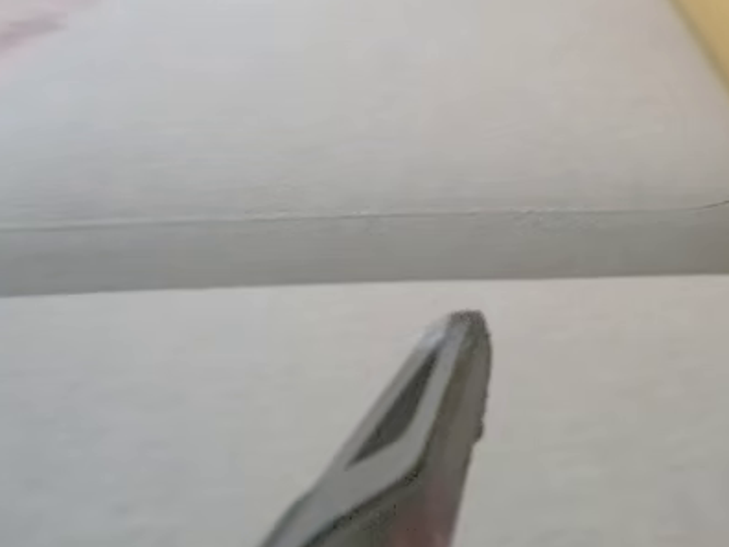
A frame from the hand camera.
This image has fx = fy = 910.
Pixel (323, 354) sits 14.3 inches from the camera.
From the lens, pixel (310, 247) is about 21.6 inches away.
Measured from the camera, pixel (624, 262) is 20.7 inches away.
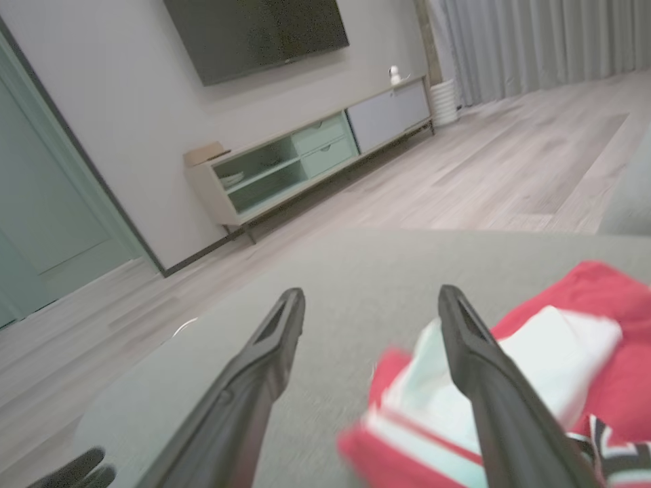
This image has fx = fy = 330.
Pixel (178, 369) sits 15.5 inches from the camera.
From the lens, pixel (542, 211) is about 43.3 inches away.
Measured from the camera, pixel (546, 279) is 10.1 inches away.
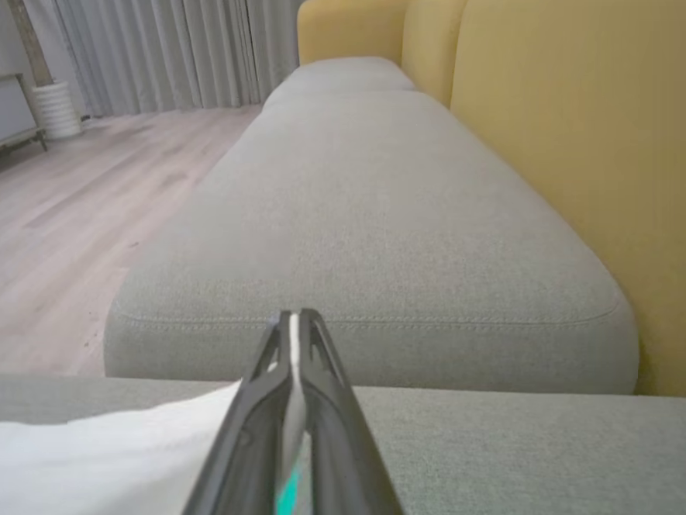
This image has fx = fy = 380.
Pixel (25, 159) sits 89.4 inches from the camera.
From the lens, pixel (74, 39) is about 119.3 inches away.
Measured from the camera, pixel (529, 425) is 9.2 inches away.
